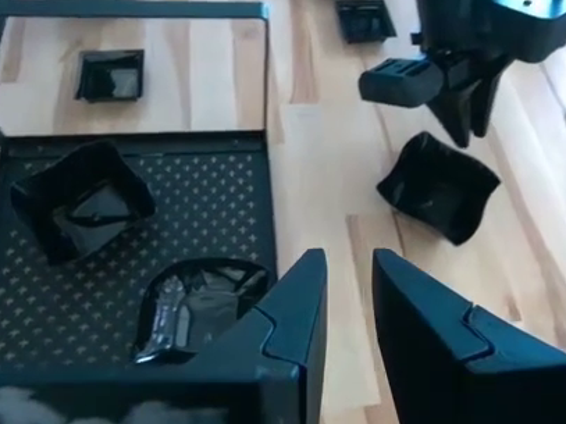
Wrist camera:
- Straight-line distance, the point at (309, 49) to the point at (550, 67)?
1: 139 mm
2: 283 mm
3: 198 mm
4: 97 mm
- 2: 283 mm
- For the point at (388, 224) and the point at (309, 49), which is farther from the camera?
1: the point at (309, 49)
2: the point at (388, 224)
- 1: the point at (309, 49)
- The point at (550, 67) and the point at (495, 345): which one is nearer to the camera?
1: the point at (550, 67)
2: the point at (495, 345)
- 2: the point at (495, 345)
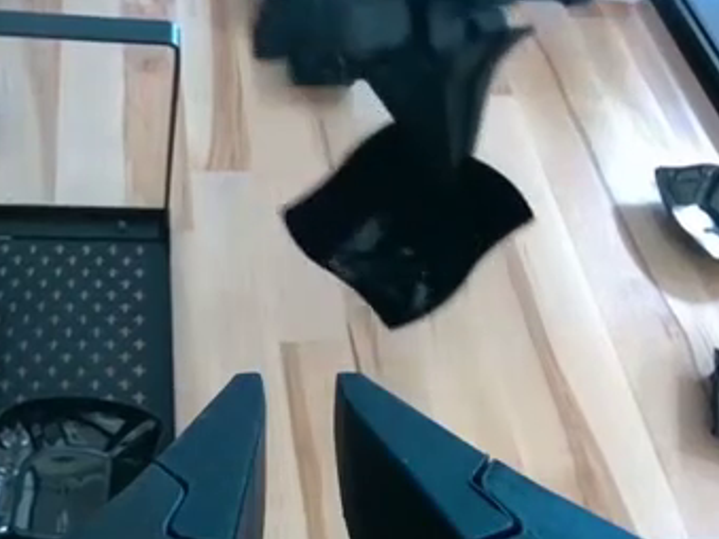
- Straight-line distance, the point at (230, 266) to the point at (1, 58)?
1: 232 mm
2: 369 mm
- 1: 232 mm
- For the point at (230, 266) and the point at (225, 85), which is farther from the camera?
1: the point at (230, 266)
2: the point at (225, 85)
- 2: the point at (225, 85)
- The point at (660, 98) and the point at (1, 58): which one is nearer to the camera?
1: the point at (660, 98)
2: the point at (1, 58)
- 2: the point at (1, 58)
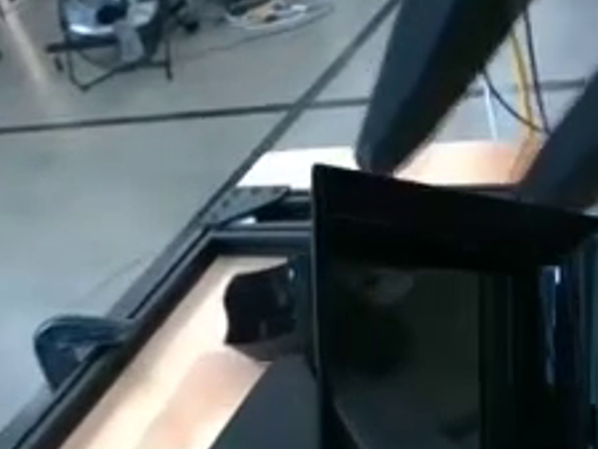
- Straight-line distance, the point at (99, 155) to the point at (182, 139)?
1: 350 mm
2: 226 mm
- 1: 350 mm
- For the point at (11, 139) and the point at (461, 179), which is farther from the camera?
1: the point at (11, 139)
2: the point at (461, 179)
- 1: the point at (11, 139)
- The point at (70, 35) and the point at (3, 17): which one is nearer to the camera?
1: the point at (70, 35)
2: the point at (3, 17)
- 1: the point at (70, 35)
